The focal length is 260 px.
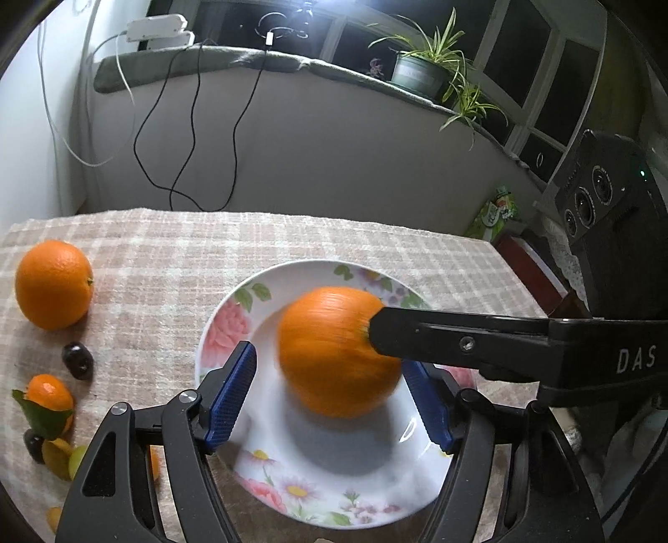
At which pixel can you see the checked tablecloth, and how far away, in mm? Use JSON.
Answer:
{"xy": [167, 268], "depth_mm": 185}

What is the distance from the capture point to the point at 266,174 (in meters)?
0.515

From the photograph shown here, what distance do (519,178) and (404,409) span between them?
0.992 meters

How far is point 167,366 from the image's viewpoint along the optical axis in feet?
0.437

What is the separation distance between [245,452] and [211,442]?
0.142 feet

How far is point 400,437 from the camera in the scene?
0.137 m

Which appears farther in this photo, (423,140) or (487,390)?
(423,140)

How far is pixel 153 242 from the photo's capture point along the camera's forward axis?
199 millimetres

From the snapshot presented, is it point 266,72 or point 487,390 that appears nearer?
point 487,390

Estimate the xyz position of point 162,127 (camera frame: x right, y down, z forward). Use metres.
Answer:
(-0.310, -0.279, 0.342)

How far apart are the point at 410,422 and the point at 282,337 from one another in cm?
10.5

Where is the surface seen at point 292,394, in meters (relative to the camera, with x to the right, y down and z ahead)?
(-0.022, 0.071, 0.144)

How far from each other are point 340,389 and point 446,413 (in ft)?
0.178

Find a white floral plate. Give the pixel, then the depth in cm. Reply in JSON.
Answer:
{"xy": [375, 493], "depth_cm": 9.6}

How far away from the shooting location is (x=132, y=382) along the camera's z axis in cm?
11.6

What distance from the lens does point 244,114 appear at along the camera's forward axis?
0.395 metres

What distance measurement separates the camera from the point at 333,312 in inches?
4.67

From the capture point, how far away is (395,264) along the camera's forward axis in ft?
0.924

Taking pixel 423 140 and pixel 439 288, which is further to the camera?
pixel 423 140
